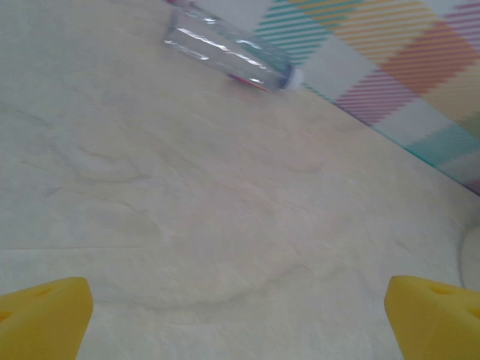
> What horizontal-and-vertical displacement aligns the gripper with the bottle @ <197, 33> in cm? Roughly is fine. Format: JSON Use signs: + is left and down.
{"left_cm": 4, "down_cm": -8}
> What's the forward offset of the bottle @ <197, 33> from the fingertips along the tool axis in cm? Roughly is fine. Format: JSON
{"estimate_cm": 32}
